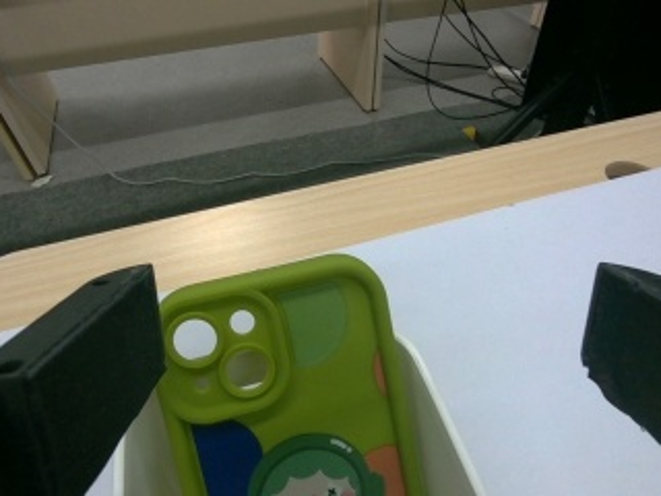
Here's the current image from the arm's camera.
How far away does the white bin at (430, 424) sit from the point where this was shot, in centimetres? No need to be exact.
Approximately 14 centimetres
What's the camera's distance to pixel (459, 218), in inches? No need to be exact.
Approximately 15 inches
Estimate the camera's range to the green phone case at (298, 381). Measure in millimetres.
Approximately 145 millimetres
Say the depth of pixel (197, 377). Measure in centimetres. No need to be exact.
Approximately 14 centimetres
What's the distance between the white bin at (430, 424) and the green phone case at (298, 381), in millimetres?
Approximately 45 millimetres
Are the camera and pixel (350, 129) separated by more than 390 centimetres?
No
